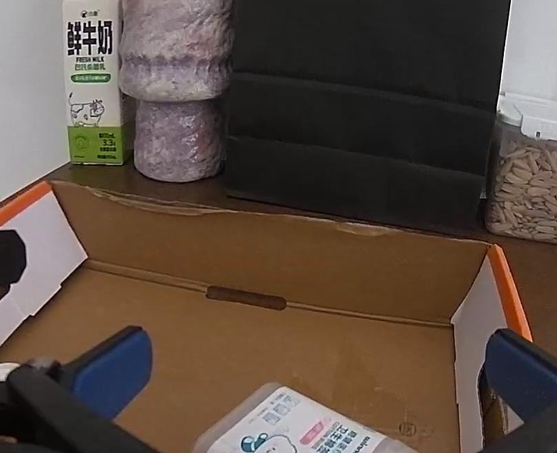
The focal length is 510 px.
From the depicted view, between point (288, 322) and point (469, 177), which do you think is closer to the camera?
point (288, 322)

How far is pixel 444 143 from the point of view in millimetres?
456

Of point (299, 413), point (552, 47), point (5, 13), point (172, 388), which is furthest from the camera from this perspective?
point (5, 13)

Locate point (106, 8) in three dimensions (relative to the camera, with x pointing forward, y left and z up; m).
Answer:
(0.527, 0.200, 0.245)

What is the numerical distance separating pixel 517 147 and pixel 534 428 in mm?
433

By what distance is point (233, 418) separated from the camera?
0.728 ft

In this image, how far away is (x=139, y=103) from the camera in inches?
21.83

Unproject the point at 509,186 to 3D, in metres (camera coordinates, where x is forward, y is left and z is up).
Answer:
(0.459, -0.221, 0.038)

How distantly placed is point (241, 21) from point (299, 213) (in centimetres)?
20.0

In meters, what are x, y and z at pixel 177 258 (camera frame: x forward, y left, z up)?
(0.377, 0.076, -0.024)

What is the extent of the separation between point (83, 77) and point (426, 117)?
39.2 centimetres

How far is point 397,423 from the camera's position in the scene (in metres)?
0.27

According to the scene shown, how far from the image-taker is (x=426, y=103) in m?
0.45

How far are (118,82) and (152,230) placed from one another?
274mm

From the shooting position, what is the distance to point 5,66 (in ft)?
2.35

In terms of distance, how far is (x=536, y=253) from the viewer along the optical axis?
0.46 meters

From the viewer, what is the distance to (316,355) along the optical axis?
0.33m

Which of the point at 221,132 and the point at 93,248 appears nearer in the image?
the point at 93,248

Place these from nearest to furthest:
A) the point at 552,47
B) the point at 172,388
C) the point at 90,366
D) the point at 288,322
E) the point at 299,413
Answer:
the point at 90,366 → the point at 299,413 → the point at 172,388 → the point at 288,322 → the point at 552,47

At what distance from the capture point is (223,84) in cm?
52.7

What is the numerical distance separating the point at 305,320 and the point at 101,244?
170 mm

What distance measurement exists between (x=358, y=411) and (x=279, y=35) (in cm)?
34.7

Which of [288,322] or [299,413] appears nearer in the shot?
[299,413]
